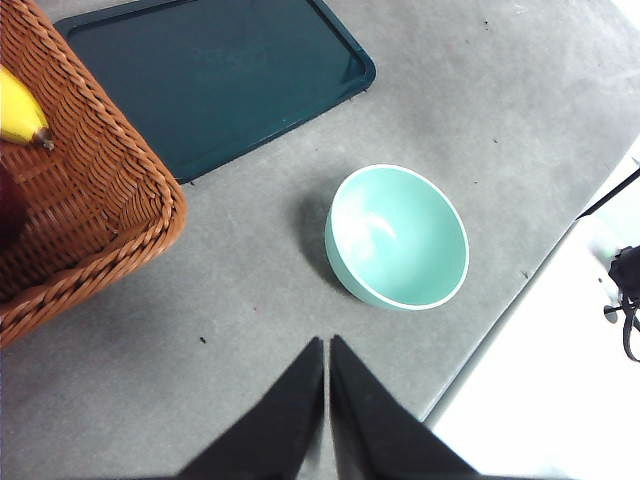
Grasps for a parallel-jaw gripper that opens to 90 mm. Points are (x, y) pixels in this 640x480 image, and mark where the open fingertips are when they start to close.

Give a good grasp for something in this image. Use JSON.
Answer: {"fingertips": [[376, 257], [464, 310]]}

